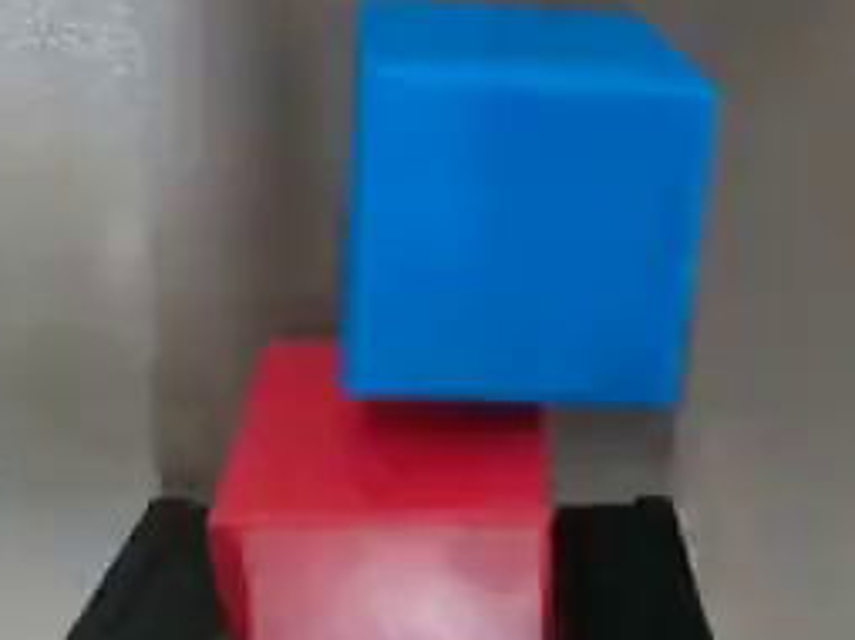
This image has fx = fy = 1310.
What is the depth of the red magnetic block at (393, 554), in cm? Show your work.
True size ~ 3.1 cm
Edge pixels: (217, 554), (546, 554)
Size in pixels = 546 - 217 = 329 px
Depth = focal length * true size / size in pixels = 1310 * 3.1 / 329 = 12.3 cm
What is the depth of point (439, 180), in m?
0.125
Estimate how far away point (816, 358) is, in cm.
17.3
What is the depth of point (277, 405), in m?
0.143
